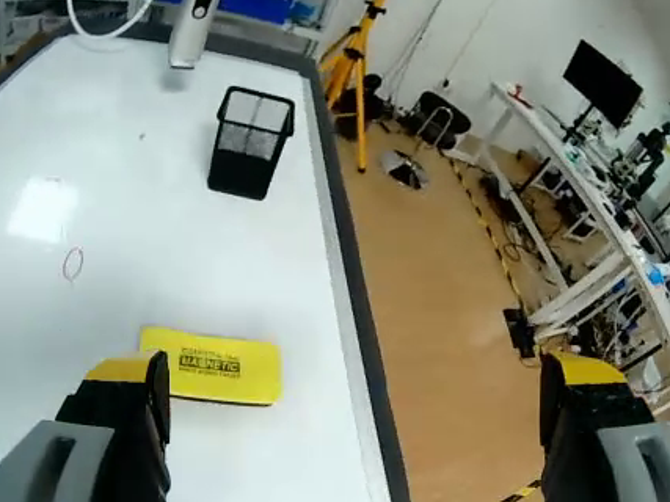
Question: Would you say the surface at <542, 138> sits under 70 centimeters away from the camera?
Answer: nope

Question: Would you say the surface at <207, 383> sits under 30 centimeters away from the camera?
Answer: yep

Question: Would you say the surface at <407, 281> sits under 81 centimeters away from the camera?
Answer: nope

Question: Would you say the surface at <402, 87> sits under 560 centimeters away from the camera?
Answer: yep

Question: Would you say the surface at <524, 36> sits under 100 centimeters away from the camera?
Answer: nope

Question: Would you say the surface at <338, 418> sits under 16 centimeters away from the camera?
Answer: nope

